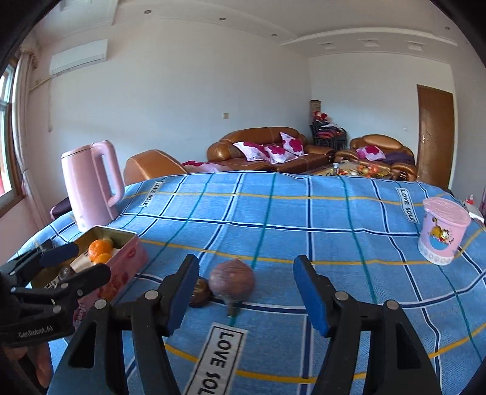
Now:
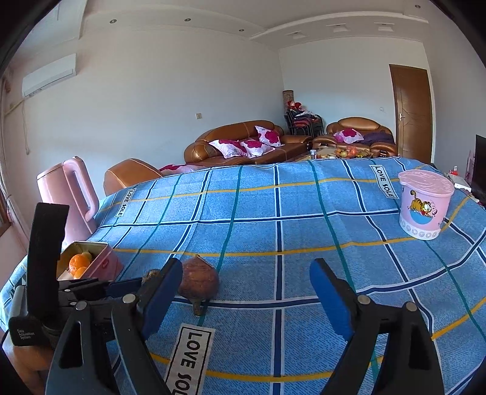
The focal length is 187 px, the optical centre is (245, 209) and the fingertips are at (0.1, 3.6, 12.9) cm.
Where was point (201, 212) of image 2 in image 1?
[233, 214]
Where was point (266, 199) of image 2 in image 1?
[298, 209]
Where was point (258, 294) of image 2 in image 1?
[291, 300]
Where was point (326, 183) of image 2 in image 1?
[355, 201]
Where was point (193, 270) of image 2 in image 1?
[235, 272]
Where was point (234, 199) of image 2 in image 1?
[267, 205]
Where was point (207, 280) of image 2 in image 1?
[246, 282]
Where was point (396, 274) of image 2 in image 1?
[412, 293]
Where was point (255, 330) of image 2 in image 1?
[287, 334]
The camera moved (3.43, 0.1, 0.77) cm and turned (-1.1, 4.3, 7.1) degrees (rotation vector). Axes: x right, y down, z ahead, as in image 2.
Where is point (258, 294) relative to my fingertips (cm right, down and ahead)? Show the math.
Same point in image 1: (291, 300)
Lens distortion: too large to triangulate
Depth by eye ≈ 18.4 cm
Right of the camera ≈ 1.5 cm
Down from the camera ≈ 9.1 cm
From the fingertips = (right, down, depth) - fingertips = (1.5, 9.1, 18.4) - (0.1, 3.6, 12.9) = (1.4, 5.5, 5.5) cm
Is that point where the fingertips would close? no
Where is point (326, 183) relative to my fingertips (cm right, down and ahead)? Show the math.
Same point in image 1: (355, 201)
Lens distortion: too large to triangulate
Depth by eye ≈ 32.7 cm
Right of the camera ≈ 15.3 cm
Down from the camera ≈ -4.8 cm
From the fingertips = (right, down, depth) - fingertips = (15.3, -4.8, 32.7) - (0.1, 3.6, 12.9) = (15.2, -8.4, 19.8) cm
Is that point where the fingertips would close? no
